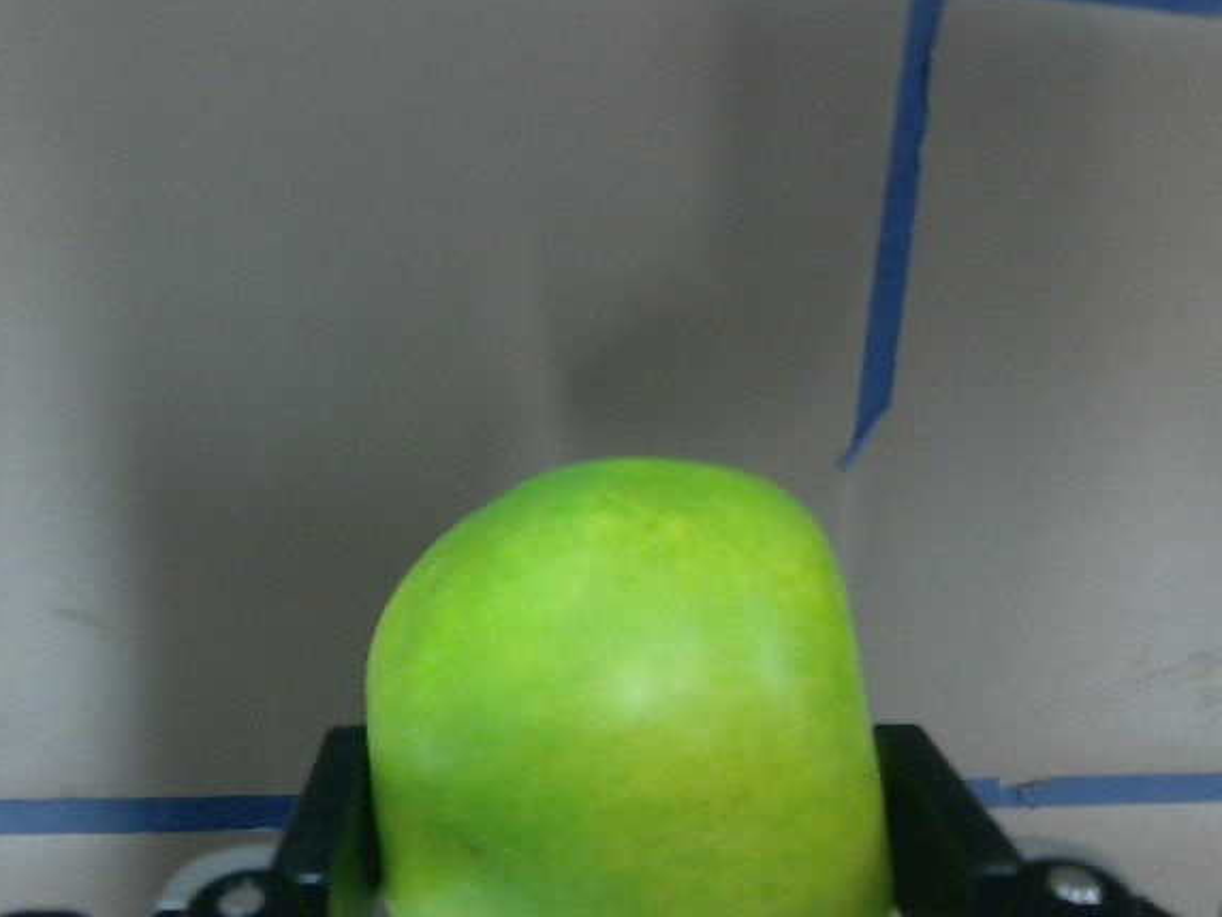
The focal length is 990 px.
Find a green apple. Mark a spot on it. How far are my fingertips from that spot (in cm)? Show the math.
Where the fingertips would meet: pixel (621, 763), depth ≈ 16.0 cm
Green apple: pixel (620, 725), depth ≈ 14.6 cm
Forward = object depth - fingertip depth = 14.6 - 16.0 = -1.4 cm
Right of the fingertips ≈ -0.1 cm
Down from the fingertips ≈ -1.1 cm
Total distance = √(forward² + right² + down²) = √((-1.4)² + (-0.1)² + (-1.1)²) = 1.8 cm
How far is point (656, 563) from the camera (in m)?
0.156
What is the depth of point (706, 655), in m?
0.150
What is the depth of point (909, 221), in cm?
27.3
